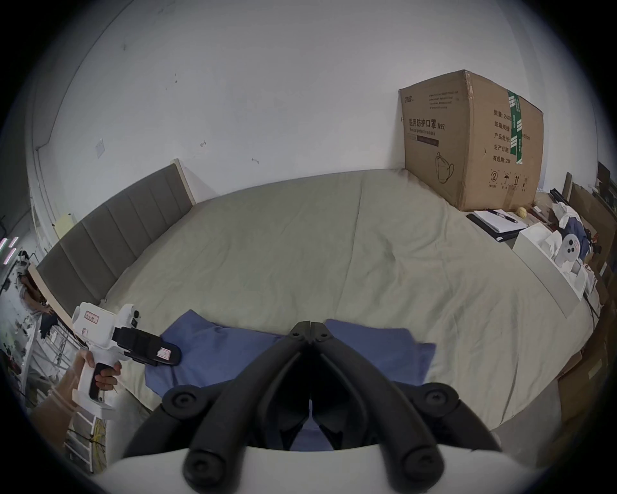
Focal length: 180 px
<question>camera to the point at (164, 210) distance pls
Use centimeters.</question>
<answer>The camera is 91.2 cm from the point at (164, 210).</answer>
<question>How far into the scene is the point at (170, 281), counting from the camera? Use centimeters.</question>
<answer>46.6 cm or so.</answer>
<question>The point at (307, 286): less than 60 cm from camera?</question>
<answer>yes</answer>
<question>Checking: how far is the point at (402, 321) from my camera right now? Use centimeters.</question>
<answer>26.5 cm, roughly.</answer>
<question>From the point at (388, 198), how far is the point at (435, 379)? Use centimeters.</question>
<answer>Best guess: 61.0 cm.</answer>
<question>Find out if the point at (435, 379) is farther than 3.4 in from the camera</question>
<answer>yes</answer>
